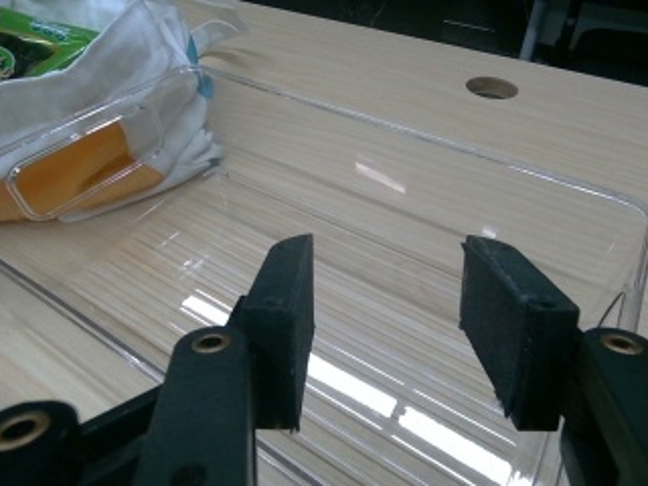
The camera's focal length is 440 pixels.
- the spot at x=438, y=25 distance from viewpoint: 1922 mm
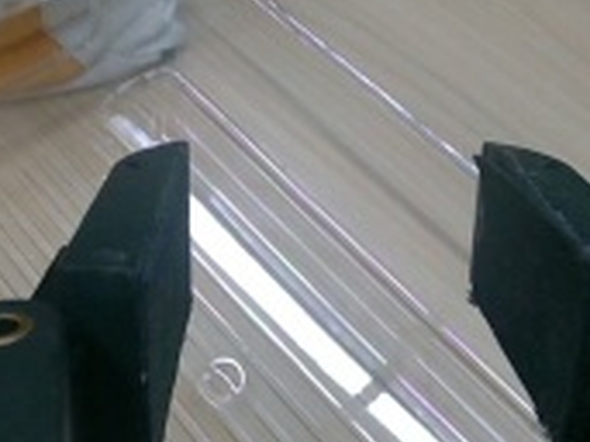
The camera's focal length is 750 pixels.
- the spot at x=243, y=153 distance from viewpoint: 309 mm
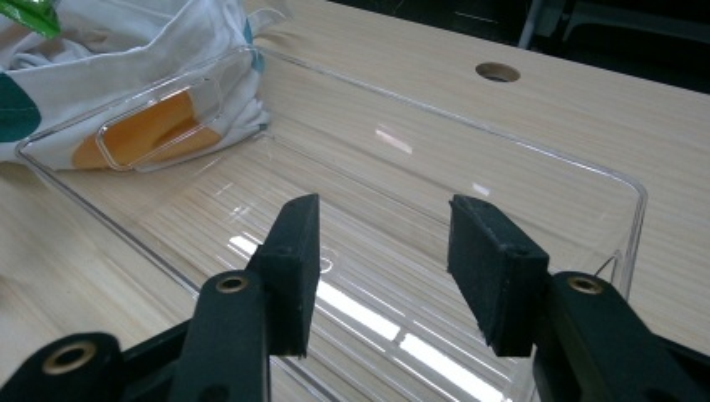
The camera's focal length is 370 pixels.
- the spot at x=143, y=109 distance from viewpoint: 233 mm
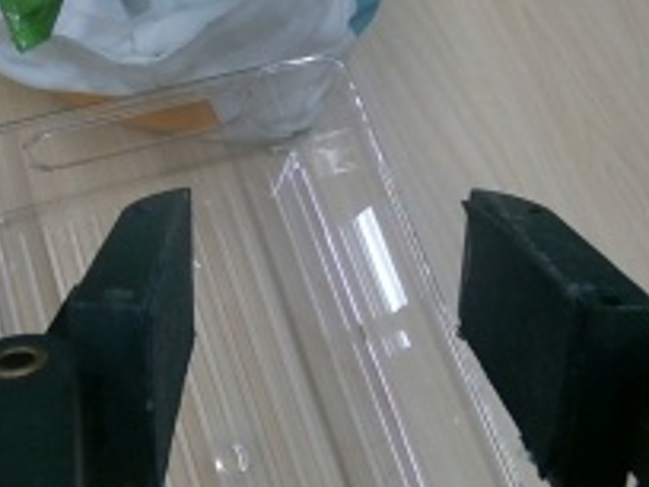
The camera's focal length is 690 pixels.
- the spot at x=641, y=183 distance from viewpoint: 370 mm
